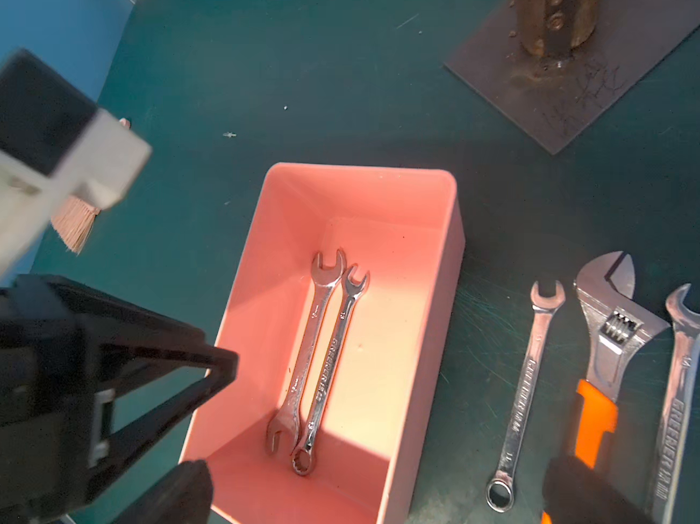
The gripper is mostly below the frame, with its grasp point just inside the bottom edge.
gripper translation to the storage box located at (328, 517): left by 29 millimeters; down by 165 millimeters; forward by 100 millimeters
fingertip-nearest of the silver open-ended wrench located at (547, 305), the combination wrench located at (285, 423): the silver open-ended wrench
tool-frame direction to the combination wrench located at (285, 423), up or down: down
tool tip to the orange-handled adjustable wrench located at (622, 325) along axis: 139 millimeters
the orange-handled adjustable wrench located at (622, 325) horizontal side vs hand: right
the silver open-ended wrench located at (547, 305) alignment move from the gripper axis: right by 128 millimeters; down by 39 millimeters
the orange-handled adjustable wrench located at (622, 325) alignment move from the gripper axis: right by 164 millimeters; down by 38 millimeters
